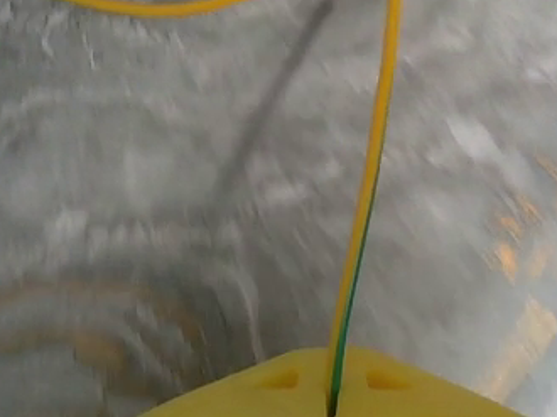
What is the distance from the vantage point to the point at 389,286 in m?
0.10

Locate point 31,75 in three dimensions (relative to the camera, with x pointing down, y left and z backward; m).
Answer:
(-0.021, 0.039, -0.105)

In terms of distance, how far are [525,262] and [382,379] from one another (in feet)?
0.12

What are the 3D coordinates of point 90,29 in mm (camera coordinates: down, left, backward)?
(-28, 30, -104)

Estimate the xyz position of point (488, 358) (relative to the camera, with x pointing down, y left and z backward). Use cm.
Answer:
(2.4, -3.3, -10.5)

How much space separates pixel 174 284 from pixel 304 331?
0.070 ft

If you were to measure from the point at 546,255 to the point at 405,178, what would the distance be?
0.084 feet

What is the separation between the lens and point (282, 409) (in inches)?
2.98

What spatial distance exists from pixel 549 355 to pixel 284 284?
4.4cm

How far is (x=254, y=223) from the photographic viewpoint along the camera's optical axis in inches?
4.14

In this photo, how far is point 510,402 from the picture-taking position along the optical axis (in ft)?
0.35

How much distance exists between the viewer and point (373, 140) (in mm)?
105

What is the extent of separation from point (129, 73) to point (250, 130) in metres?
0.02

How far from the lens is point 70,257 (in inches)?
4.16

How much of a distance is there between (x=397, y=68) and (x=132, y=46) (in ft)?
0.14

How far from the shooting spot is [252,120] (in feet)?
0.34

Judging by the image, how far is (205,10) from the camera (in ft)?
0.34

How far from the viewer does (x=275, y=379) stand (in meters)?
0.08
